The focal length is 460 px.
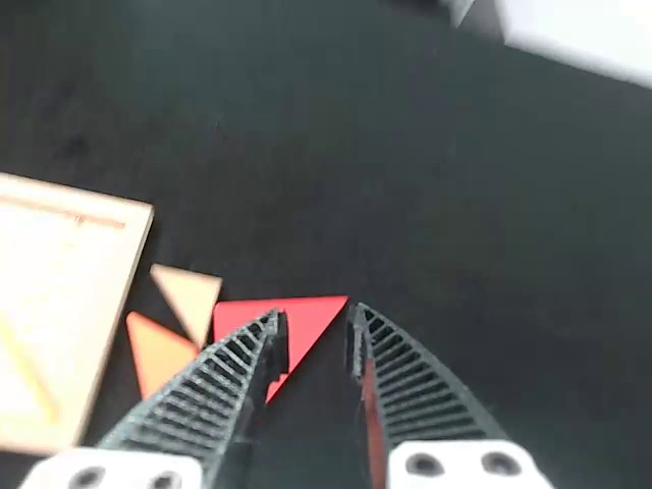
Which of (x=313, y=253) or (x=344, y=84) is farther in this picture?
(x=344, y=84)

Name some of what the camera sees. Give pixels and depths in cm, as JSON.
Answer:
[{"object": "red triangle", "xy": [303, 331], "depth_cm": 22.6}]

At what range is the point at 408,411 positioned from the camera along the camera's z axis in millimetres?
88

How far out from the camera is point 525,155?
30.4 centimetres

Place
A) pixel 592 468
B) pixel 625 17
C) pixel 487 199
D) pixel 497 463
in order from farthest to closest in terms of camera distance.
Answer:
pixel 625 17
pixel 487 199
pixel 592 468
pixel 497 463

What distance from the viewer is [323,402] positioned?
216 millimetres

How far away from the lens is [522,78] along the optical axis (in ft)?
1.091

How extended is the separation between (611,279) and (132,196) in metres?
0.278

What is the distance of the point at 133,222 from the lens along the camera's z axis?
228mm

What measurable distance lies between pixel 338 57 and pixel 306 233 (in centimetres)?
12.9

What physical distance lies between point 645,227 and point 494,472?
0.974 feet

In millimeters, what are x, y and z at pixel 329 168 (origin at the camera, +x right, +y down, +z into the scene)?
(5, -40, 268)

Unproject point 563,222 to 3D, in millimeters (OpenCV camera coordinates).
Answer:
(152, -9, 290)

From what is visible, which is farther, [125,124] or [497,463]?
[125,124]

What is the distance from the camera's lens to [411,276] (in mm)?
252

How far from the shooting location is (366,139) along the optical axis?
0.282 metres

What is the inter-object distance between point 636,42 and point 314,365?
49.1 cm

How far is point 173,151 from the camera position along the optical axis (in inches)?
9.84
